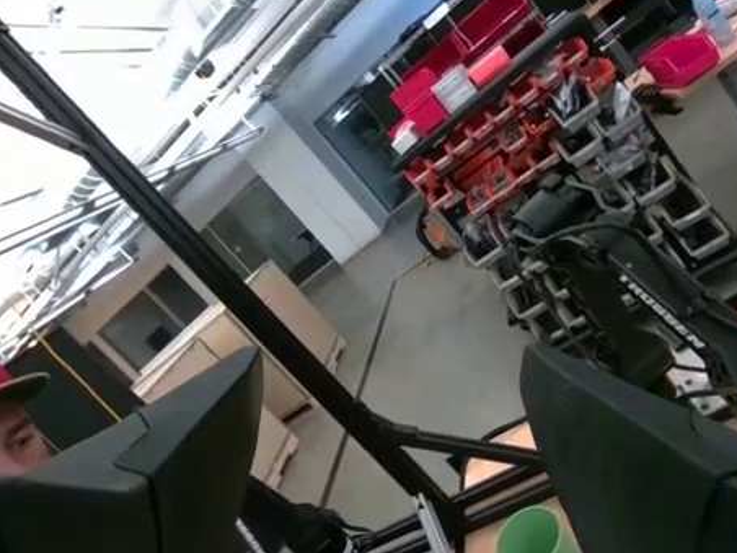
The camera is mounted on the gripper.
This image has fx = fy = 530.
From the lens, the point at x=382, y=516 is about 8.4 ft away.
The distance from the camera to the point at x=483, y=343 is 10.5 ft.
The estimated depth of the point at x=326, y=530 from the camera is 3.0 ft.
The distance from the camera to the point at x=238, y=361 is 0.3 ft.
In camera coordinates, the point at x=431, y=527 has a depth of 2.7 ft.
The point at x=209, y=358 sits 12.3 ft from the camera.
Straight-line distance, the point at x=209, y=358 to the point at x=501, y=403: 7.0 ft.
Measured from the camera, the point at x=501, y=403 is 8.5 ft away.
